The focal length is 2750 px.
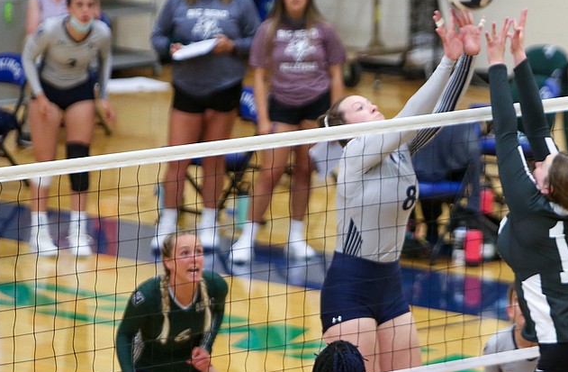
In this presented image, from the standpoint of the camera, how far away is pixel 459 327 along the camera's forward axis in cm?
1714

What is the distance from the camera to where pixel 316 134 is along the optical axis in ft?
35.8

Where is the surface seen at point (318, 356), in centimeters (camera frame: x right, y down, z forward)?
(11, 53, 863)

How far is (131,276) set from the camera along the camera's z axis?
1864 centimetres

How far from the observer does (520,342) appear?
1095 cm

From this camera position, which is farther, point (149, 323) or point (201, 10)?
point (201, 10)

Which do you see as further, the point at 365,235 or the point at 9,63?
the point at 9,63

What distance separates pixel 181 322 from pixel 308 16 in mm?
8195

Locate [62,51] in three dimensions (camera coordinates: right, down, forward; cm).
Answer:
(-154, -93, 1914)

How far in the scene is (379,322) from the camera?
1107cm

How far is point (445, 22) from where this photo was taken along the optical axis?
10.5m

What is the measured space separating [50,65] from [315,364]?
11.1 metres

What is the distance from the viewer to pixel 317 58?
1951 centimetres

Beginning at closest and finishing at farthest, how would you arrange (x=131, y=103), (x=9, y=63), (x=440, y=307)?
(x=440, y=307) → (x=9, y=63) → (x=131, y=103)

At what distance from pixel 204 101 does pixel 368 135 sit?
28.9ft

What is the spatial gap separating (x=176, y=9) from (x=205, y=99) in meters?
0.73

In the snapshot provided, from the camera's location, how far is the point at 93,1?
19.0 metres

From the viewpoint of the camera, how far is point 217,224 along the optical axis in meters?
20.2

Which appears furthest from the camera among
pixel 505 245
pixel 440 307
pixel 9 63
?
pixel 9 63

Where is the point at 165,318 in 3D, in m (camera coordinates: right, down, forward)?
(-0.49, 0.54, 11.31)

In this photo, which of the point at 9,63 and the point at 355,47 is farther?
the point at 355,47

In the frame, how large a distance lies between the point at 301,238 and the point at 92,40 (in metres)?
2.04

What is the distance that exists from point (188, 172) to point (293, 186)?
2.28 meters
